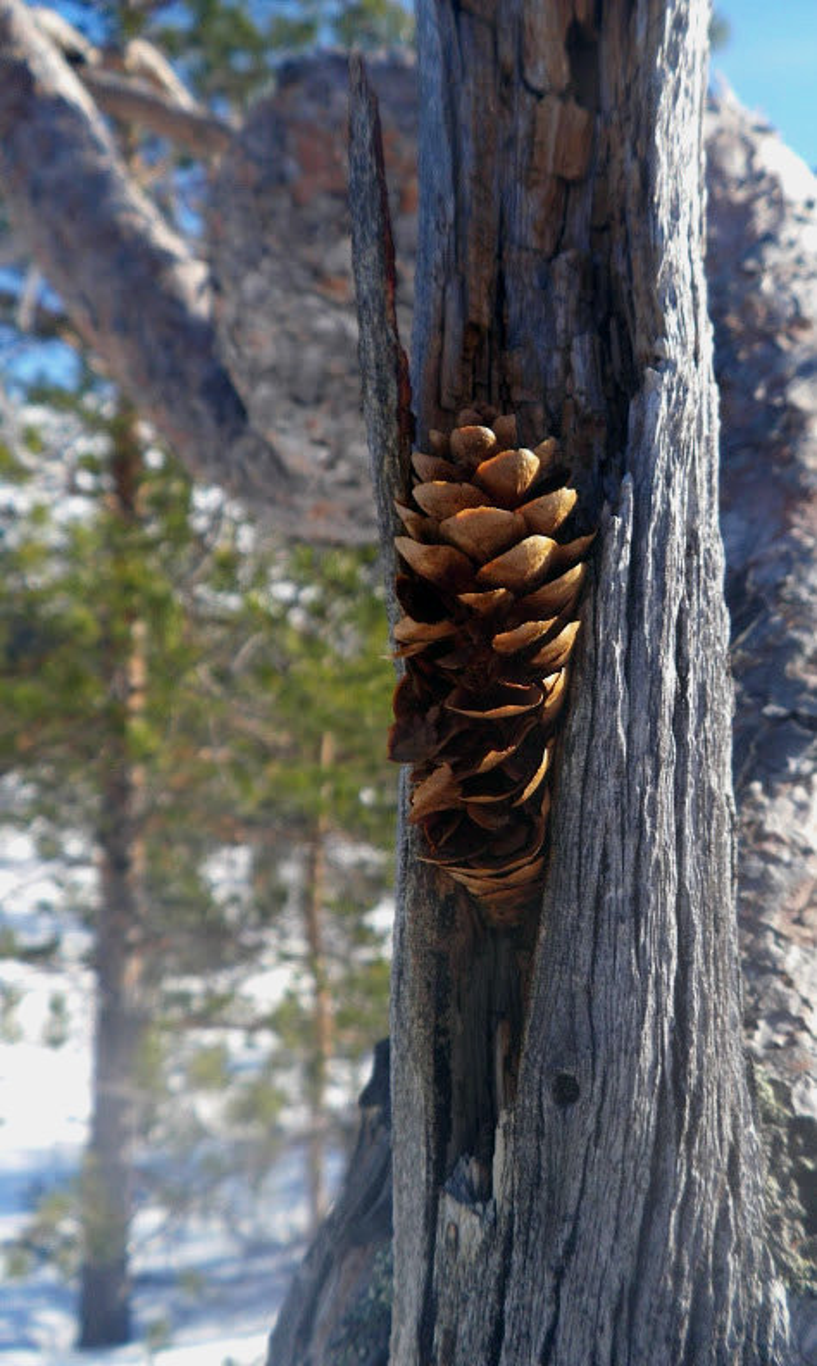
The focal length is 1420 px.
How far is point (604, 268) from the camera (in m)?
0.291
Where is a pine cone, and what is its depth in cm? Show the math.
Position in the image: (486, 652)
Endpoints: (486, 411), (486, 914)
Apparent size = 914 − 411 = 503 px
Actual size ≈ 9.7 cm
Distance from the camera = focal length × actual size / apparent size = 1420 × 9.7 / 503 = 27.4 cm
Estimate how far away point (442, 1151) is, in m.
0.298
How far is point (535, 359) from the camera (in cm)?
28.8
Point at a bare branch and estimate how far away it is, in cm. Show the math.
Position in the image: (157, 112)
Endpoints: (78, 73), (228, 145)
Apparent size = √((228 − 78)² + (145 − 73)²) = 166 px
Actual size ≈ 8.5 cm
Distance from the camera = focal length × actual size / apparent size = 1420 × 8.5 / 166 = 72.7 cm
